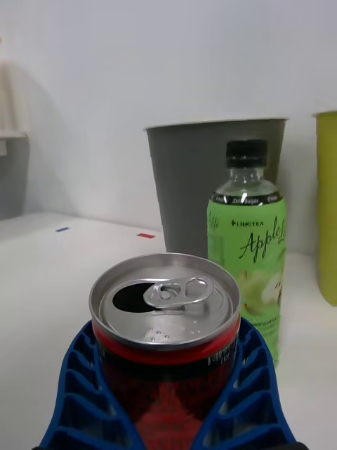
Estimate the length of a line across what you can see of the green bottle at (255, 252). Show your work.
Physical size ≈ 6.1 cm
Opposite edges: (208, 252), (285, 252)
Size in the image = 285 - 208 = 77 px
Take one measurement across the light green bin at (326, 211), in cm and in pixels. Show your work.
Physical size ≈ 22.8 cm
Opposite edges: (325, 112), (325, 299)
Size in the image = 299 - 112 = 187 px
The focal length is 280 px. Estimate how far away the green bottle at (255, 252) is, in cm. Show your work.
Depth = focal length × physical size / size in the image = 280 × 6.1 / 77 = 22.2 cm
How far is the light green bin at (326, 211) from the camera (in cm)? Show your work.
Depth = focal length × physical size / size in the image = 280 × 22.8 / 187 = 34.1 cm
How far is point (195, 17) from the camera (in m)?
0.477
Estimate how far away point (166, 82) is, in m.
0.544
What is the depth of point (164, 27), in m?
0.515
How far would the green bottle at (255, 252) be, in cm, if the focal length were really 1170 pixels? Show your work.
Depth = focal length × physical size / size in the image = 1170 × 6.1 / 77 = 92.7 cm
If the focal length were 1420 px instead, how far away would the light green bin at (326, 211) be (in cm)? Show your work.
Depth = focal length × physical size / size in the image = 1420 × 22.8 / 187 = 173.1 cm
